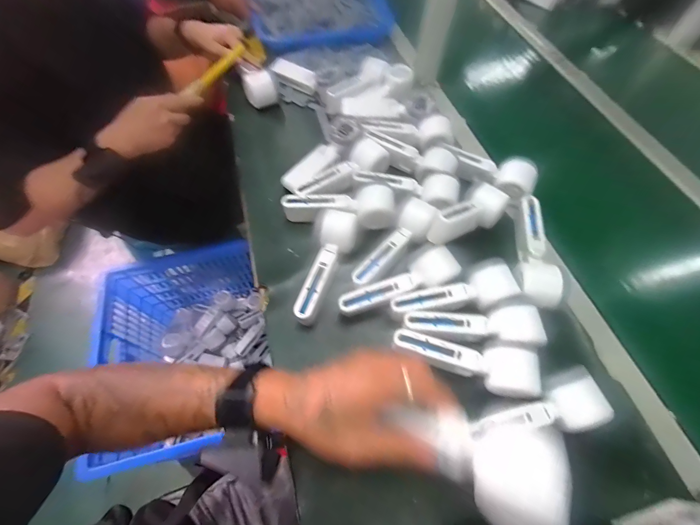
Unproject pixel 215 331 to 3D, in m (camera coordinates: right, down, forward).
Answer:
(-0.407, 0.210, 0.962)

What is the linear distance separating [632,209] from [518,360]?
1.803ft

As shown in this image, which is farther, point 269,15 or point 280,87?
point 269,15

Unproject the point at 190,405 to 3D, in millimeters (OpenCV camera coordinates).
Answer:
(-143, 129, 285)

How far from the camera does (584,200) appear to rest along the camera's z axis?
0.746m

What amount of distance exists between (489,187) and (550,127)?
0.496 m

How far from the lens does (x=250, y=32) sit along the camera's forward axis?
21.09 inches

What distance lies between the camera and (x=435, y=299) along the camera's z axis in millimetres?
396

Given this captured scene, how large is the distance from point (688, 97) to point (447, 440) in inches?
42.34

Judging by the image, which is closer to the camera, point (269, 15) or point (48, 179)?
point (48, 179)

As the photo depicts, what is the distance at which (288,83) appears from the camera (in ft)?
2.070

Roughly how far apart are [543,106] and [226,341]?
108.6 centimetres

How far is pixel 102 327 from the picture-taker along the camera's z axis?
0.714m

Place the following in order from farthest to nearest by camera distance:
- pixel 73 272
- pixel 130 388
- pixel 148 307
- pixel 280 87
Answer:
pixel 73 272
pixel 148 307
pixel 280 87
pixel 130 388

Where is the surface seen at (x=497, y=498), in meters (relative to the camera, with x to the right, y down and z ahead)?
(0.104, 0.166, 0.222)

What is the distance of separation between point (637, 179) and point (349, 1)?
746mm

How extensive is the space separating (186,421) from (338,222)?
0.283 m

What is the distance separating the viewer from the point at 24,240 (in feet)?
3.408

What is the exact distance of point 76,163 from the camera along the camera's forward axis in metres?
0.458

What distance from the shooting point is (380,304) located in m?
0.395

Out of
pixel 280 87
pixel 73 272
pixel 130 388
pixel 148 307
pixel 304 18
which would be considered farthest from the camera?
pixel 73 272

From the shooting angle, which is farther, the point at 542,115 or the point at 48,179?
the point at 542,115

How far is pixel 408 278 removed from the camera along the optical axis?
1.328ft
